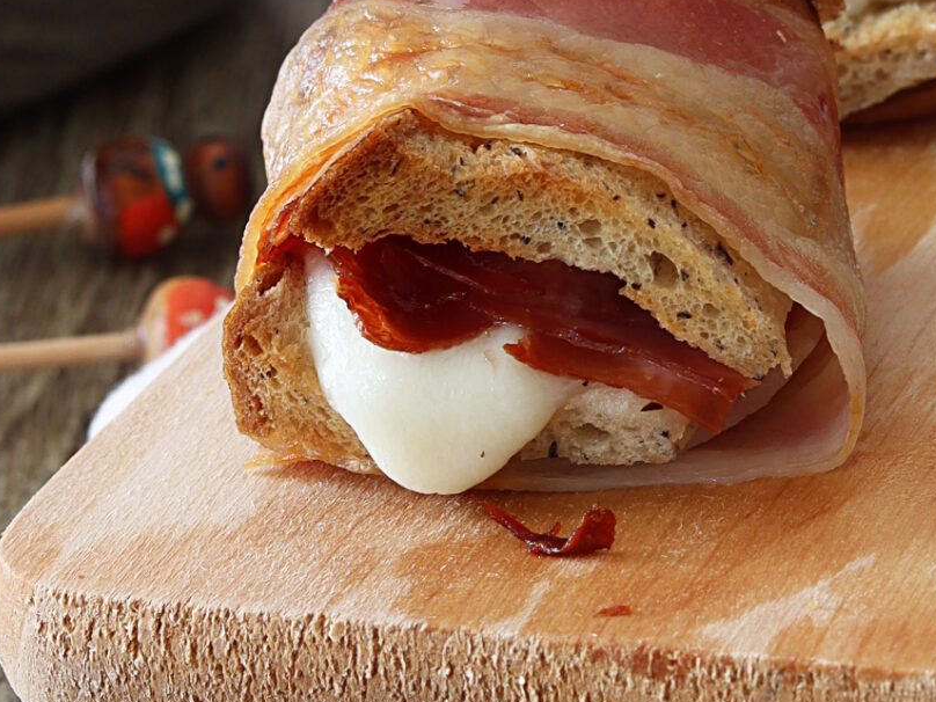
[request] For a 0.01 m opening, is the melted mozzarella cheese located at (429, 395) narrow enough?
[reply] No.
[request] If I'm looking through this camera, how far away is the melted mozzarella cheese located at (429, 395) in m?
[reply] 0.552 m.
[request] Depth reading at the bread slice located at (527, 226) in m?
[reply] 0.555 m.
